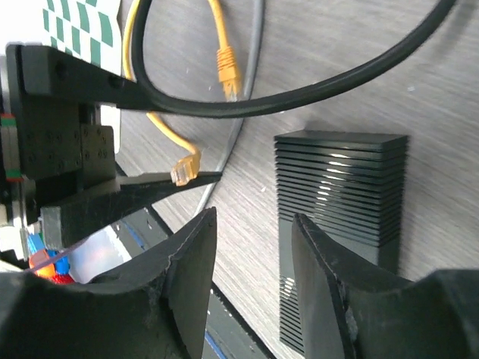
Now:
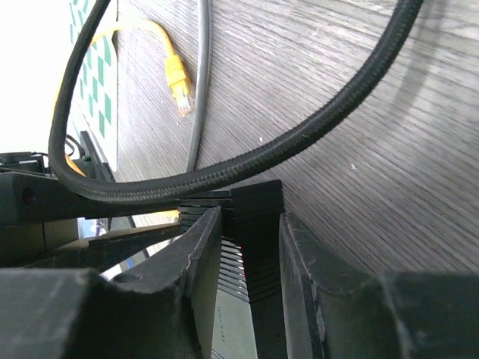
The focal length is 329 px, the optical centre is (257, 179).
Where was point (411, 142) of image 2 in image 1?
[463, 60]
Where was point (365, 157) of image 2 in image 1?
[422, 79]
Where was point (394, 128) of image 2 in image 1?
[448, 52]
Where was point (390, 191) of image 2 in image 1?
[445, 101]
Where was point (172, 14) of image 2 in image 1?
out of view
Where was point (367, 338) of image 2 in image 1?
on the gripper
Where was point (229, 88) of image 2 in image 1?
[276, 46]
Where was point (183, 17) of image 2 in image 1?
out of view
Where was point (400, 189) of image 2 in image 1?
[454, 98]
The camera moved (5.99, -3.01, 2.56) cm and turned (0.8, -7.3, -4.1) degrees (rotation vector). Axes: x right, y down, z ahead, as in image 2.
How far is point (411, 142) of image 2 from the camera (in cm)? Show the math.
In image 1: (463, 60)
Lens distortion: small
With the camera's turn undone = (463, 60) rotated by (-0.8, 7.3, 4.1) degrees = (534, 72)
Disparity in x = 534 − 411 = 123 px
Pixels from centre = 534 − 257 = 277 px
Depth = (focal length × move right − pixels from centre × move ahead) ÷ disparity = (329 × 5.99 − 277 × 2.56) ÷ 123 = (1970.71 − 709.12) ÷ 123 = 1261.59 ÷ 123 = 10.3 cm
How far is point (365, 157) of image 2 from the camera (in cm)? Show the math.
In image 1: (422, 79)
Lens distortion: small
With the camera's turn undone = (422, 79) rotated by (-0.8, 7.3, 4.1) degrees = (485, 91)
Disparity in x = 485 − 365 = 120 px
Pixels from centre = 485 − 257 = 228 px
Depth = (focal length × move right − pixels from centre × move ahead) ÷ disparity = (329 × 5.99 − 228 × 2.56) ÷ 120 = (1970.71 − 583.68) ÷ 120 = 1387.03 ÷ 120 = 11.6 cm
